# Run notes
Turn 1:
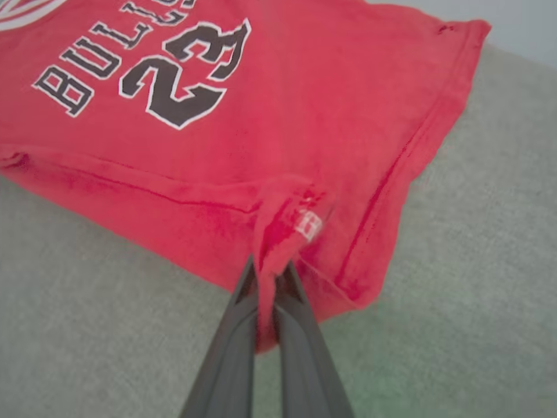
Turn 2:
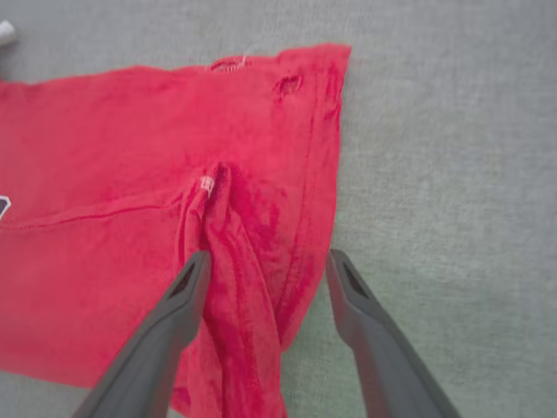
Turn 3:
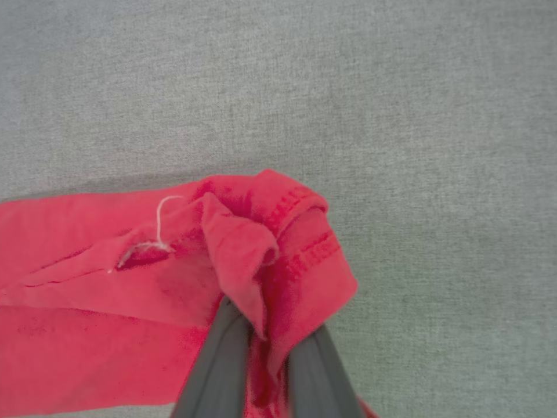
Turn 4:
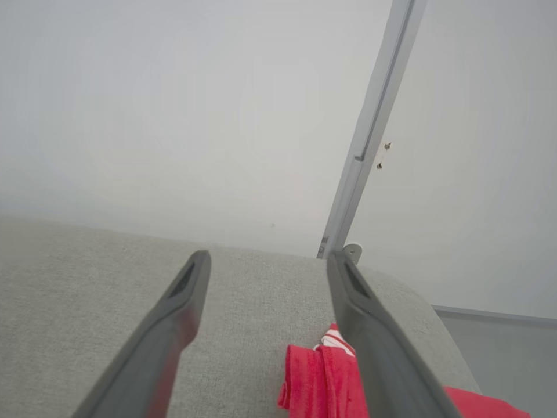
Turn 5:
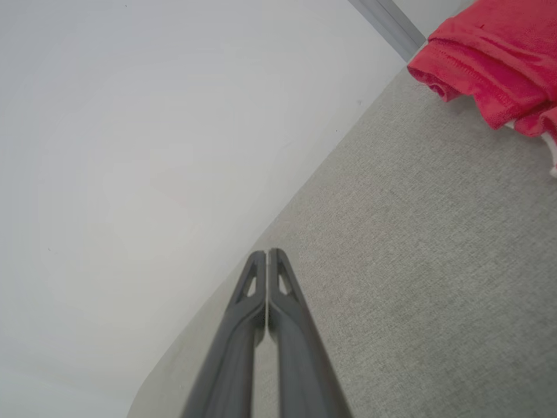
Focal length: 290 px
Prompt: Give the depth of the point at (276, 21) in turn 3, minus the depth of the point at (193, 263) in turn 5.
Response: -20.2 inches

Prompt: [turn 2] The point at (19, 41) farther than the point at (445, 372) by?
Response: around 4.2 inches

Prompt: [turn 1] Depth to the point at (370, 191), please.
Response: around 6.1 inches

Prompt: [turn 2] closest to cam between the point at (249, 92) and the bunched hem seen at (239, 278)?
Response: the bunched hem seen at (239, 278)

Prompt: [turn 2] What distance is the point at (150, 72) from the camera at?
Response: around 7.2 inches

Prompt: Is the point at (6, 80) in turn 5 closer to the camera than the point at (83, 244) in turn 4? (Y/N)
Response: N

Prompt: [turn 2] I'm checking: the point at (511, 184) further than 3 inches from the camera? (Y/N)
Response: Y

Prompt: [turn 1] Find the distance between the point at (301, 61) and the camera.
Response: around 7.6 inches

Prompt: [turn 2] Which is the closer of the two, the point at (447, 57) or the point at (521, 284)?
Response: the point at (521, 284)

